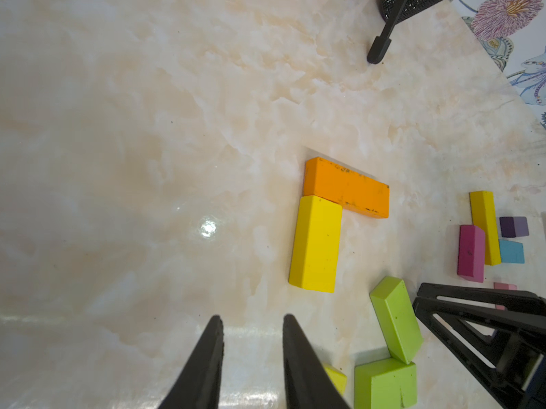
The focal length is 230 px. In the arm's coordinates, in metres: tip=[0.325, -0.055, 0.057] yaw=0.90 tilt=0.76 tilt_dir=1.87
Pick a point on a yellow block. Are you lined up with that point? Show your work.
Yellow block: at (315, 245)
Spot straight below the gripper: (216, 300)
Gap right in the picture ≈ 0.065 m
Gap up in the picture ≈ 0.030 m
Picture right, in the arm's axes = (cos(yaw), sin(yaw)) = (cos(0.90), sin(0.90)) = (0.622, 0.783)
Picture up, in the arm's axes = (-sin(yaw), cos(yaw)) = (-0.783, 0.622)
Move = gap right · picture right + gap up · picture up = 0.065 · (0.622, 0.783) + 0.030 · (-0.783, 0.622) = (0.017, 0.070) m
Target = tip + move = (0.325, -0.055) + (0.017, 0.070) = (0.342, 0.015) m
Distance to move = √(0.017² + 0.070²) = 0.072 m
Lined up (within 0.02 m)? 0.072 ≥ 0.02, so no
